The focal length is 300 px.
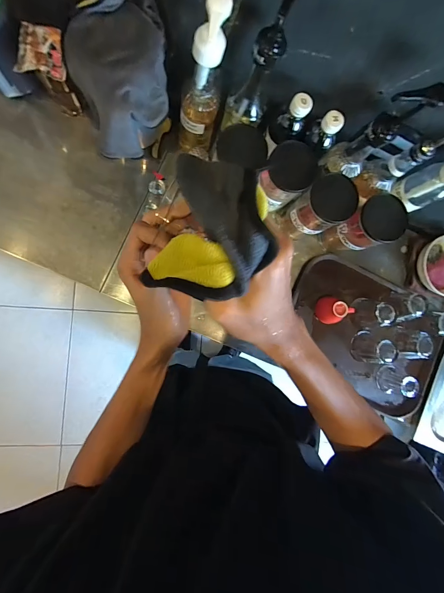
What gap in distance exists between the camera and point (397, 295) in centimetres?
76.8

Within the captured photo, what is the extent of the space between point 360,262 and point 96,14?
71.0 centimetres

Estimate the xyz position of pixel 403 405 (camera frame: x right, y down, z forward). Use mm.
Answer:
(450, 270, 767)

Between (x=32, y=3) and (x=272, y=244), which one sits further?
(x=32, y=3)

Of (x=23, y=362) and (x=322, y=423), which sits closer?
(x=322, y=423)

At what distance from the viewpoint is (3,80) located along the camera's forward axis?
1.699 feet

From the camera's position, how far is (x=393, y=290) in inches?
30.64

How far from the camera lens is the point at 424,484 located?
0.317 metres

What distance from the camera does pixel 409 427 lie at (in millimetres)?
776

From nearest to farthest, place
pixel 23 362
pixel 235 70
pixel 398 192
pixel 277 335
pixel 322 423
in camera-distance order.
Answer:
pixel 277 335 < pixel 322 423 < pixel 235 70 < pixel 398 192 < pixel 23 362

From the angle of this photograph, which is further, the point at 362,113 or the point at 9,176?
the point at 9,176

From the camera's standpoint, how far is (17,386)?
135.1cm

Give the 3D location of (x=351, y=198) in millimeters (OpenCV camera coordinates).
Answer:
(246, -188, 576)

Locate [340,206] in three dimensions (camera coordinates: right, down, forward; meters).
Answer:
(0.225, -0.173, 0.577)

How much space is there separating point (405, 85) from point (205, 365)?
0.561 meters

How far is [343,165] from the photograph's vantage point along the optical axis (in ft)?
1.897

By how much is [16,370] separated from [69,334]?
291 mm

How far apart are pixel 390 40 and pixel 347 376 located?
0.649m

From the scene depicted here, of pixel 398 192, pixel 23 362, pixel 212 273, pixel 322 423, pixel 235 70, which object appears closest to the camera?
pixel 212 273

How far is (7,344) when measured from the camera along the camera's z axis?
4.341 feet

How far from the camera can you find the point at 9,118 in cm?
63.4

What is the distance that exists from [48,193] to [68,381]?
99.2 centimetres

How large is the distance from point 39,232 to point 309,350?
63.9 centimetres
